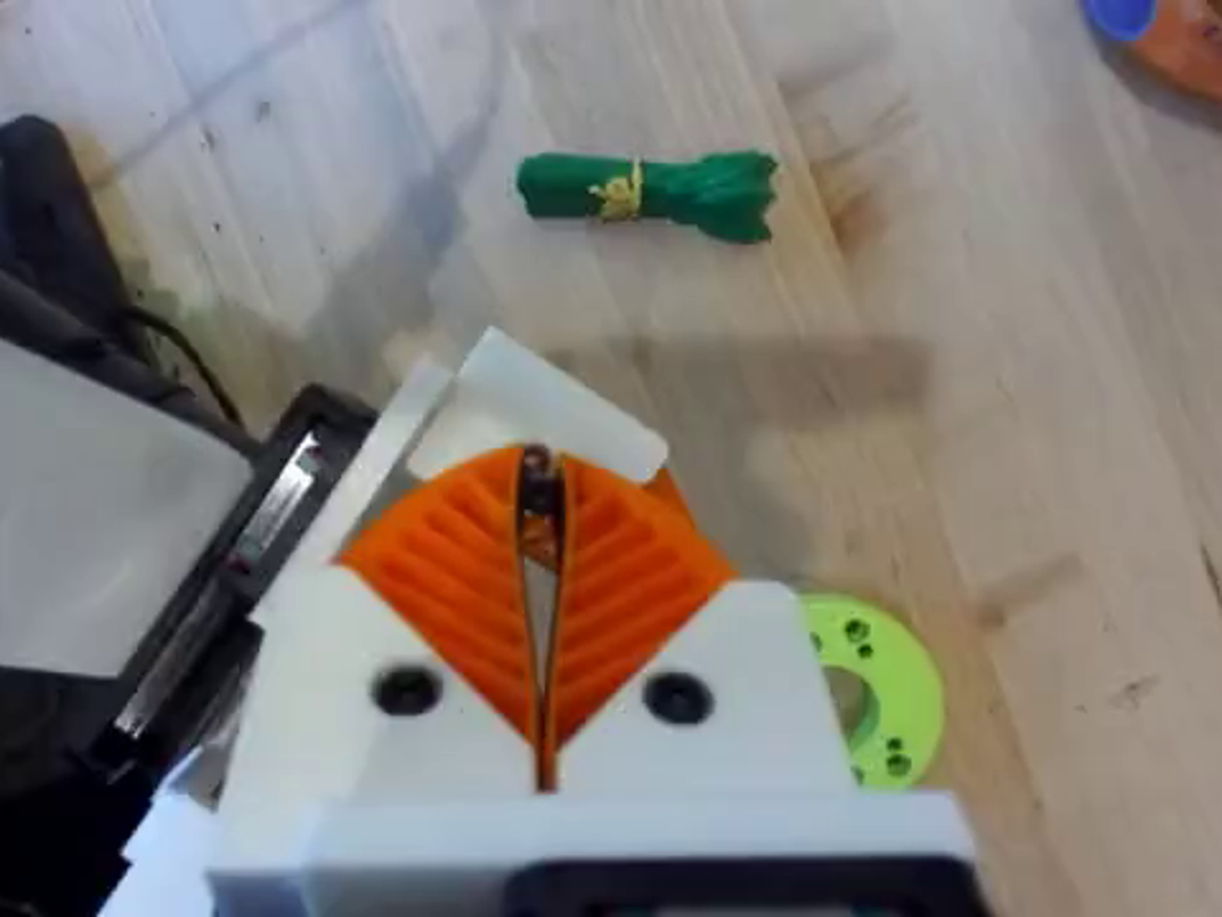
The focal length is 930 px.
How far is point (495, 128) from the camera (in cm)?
37.9
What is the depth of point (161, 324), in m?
0.400
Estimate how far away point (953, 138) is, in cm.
35.7
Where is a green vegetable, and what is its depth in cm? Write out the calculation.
Position in the image: (650, 189)
Opposite edges: (523, 197), (772, 197)
Size in pixels = 772 − 523 = 249 px
Actual size ≈ 9.4 cm
Depth = focal length × actual size ÷ size in pixels = 930 × 9.4 ÷ 249 = 35.1 cm
